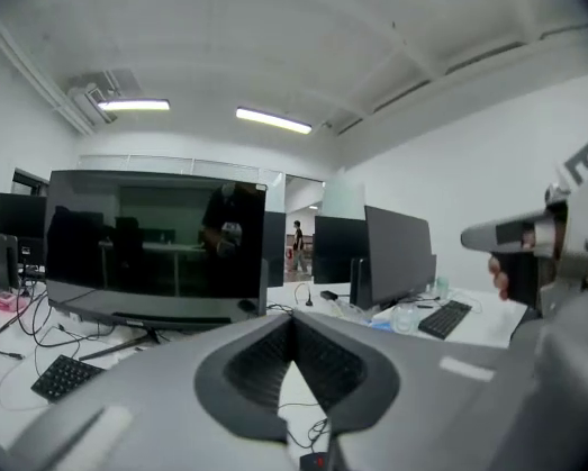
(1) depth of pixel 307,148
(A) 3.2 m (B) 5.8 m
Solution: A
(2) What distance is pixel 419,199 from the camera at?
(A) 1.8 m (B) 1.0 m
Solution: A
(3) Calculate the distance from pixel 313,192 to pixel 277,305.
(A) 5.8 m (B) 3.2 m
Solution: B
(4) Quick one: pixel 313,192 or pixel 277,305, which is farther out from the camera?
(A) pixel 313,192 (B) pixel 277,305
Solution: A
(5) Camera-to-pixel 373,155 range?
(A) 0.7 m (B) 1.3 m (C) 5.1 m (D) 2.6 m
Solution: D
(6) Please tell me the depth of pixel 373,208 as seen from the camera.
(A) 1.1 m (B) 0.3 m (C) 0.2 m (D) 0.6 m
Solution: D
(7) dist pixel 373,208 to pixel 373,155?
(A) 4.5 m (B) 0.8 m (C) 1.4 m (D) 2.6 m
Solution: D
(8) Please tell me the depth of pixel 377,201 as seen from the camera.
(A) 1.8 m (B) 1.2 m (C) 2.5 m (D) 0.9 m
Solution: C
